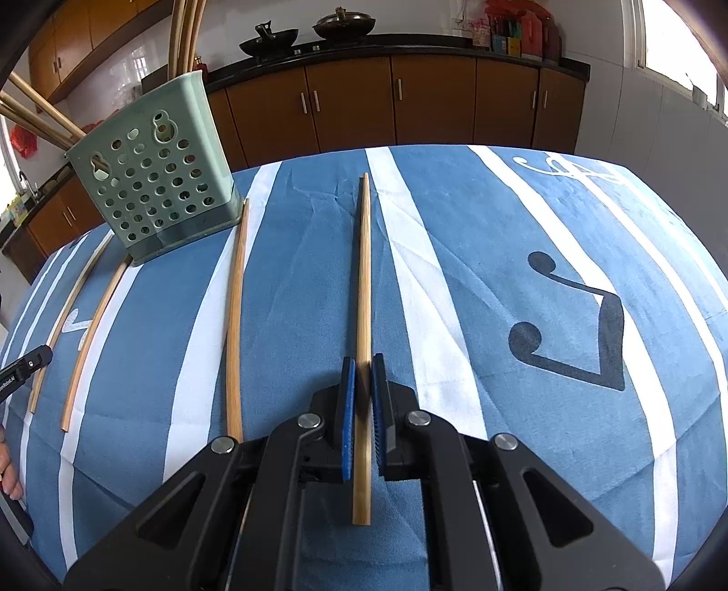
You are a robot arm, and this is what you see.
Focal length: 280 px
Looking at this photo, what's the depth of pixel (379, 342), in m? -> 0.141
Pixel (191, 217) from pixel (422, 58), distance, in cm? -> 127.3
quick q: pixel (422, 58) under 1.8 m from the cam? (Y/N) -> Y.
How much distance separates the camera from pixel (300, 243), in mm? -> 199
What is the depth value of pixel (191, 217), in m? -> 0.209
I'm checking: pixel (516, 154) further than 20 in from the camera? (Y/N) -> N.
